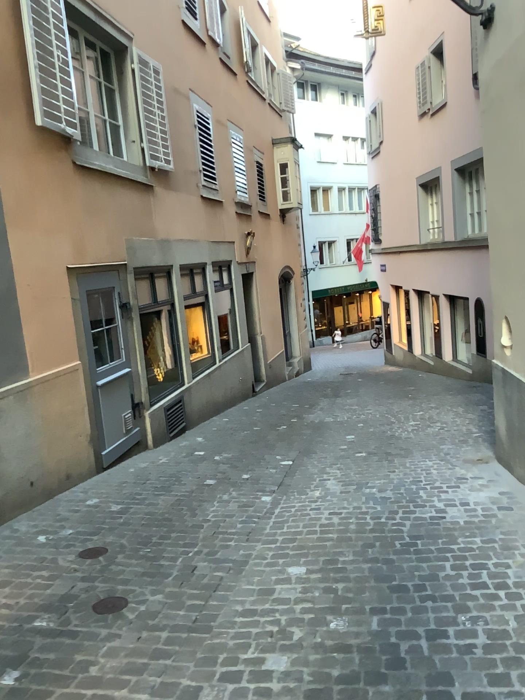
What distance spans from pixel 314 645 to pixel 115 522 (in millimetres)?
2164

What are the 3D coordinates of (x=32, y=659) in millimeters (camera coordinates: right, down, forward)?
(-989, 1371, 2512)

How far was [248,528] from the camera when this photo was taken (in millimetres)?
3951

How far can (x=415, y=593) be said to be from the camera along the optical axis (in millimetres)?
2785

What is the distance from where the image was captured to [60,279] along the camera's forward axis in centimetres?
493

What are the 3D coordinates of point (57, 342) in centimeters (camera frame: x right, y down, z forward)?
(-173, 0, 492)

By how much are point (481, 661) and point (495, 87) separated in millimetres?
3671

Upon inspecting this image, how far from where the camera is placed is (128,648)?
8.37ft

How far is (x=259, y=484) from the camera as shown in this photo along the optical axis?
196 inches

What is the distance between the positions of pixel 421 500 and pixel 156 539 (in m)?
1.87

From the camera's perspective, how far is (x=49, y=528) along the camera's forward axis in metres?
4.12

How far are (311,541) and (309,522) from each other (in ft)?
1.18

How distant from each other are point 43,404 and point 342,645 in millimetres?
3242

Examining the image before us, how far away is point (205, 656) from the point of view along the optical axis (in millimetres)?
2439

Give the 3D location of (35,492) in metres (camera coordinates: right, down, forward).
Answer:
(-1.79, 1.19, 4.60)

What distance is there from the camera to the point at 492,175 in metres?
4.44

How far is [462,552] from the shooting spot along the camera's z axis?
10.5 ft
